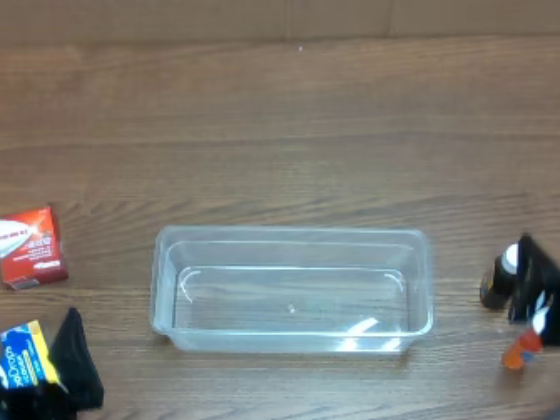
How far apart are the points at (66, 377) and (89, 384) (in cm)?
2.0
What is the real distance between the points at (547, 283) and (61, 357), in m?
0.386
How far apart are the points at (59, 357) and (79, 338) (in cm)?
6.1
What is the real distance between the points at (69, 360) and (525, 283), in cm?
36.6
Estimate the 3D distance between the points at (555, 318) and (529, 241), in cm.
7.5
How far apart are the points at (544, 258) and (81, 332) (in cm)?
38.8
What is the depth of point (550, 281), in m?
0.604
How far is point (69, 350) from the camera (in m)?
0.592
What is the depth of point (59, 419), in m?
0.610
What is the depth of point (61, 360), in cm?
59.4
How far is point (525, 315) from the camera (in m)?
0.641
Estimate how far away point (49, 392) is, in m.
0.586
